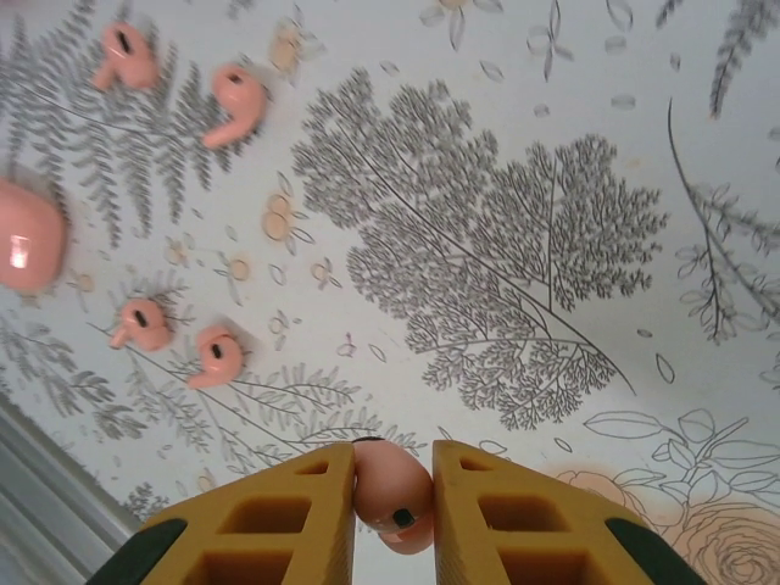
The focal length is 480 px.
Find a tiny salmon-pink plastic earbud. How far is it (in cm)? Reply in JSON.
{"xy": [239, 92], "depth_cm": 16.1}
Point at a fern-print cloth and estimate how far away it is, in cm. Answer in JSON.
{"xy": [491, 232], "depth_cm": 14.8}
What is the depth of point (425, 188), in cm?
15.4
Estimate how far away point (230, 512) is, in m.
0.066
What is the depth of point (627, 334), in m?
0.137
